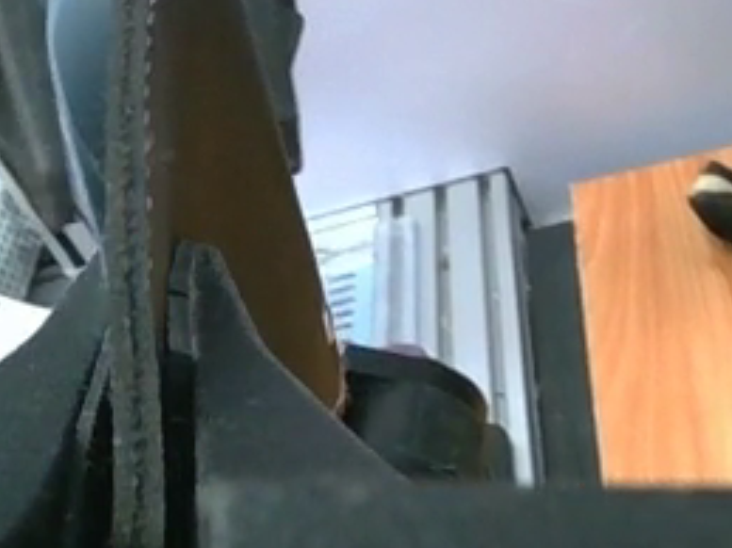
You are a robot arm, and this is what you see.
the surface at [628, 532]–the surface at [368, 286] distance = 0.753 metres
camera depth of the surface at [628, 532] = 0.035 metres
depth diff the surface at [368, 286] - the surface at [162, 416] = 0.693 metres
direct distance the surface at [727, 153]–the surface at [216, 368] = 0.691 metres
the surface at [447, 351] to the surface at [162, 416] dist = 0.635 metres
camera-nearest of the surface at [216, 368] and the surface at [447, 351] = The surface at [216, 368]
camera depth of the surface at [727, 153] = 0.750 metres
